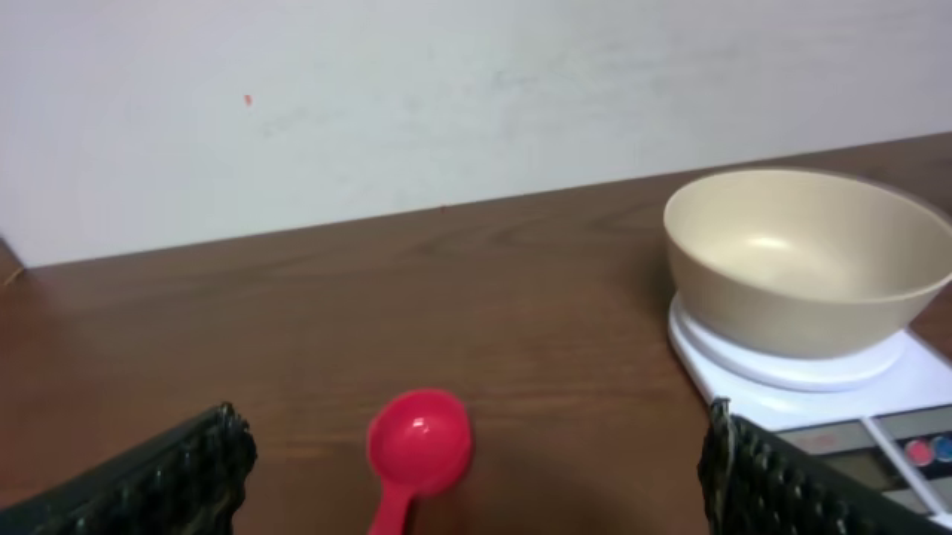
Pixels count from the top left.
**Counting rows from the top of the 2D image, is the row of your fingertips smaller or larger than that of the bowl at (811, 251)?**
larger

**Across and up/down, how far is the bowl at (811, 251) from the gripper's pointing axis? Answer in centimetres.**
right 26 cm; down 8 cm

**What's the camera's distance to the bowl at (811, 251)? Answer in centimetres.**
about 37 cm

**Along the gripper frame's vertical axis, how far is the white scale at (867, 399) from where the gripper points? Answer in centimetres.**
down 13 cm

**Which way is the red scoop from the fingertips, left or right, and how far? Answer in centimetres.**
left 4 cm

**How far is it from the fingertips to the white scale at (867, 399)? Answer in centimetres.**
about 31 cm

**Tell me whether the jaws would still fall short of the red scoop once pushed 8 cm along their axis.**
yes

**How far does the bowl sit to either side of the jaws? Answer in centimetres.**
right 26 cm

